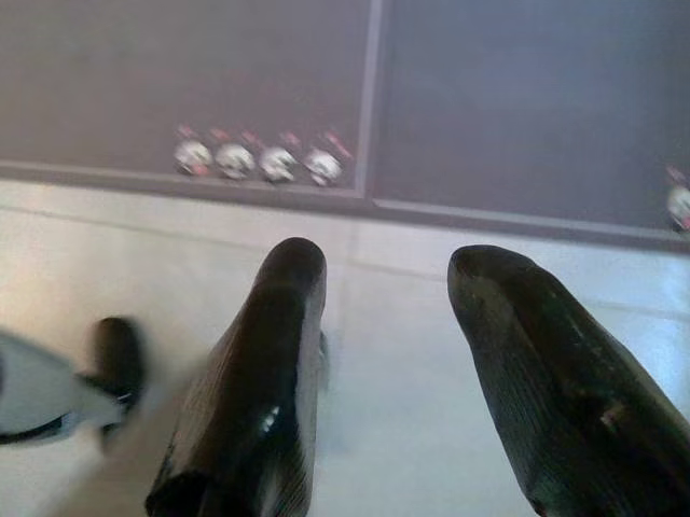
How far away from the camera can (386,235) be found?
63.5cm

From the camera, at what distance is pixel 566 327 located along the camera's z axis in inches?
2.51

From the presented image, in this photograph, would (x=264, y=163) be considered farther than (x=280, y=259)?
Yes

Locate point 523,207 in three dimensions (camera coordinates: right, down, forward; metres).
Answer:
(0.260, -0.064, 0.631)

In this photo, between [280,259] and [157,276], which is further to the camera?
[157,276]

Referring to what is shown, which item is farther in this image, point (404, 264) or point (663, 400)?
point (404, 264)

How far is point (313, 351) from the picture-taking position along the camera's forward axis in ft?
0.24

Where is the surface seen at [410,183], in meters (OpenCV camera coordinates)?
(0.096, -0.100, 0.639)

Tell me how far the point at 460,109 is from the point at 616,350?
2.106ft

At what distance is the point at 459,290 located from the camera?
95mm

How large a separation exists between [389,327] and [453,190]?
0.728 feet

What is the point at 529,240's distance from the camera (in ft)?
2.06

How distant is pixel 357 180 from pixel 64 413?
453 mm

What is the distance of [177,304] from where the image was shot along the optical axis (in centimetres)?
64.3

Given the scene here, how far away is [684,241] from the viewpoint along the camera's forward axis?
616mm

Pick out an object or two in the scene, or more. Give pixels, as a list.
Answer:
- grey mat (485, 97)

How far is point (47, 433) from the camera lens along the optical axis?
422mm

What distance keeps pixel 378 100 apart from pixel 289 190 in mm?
190
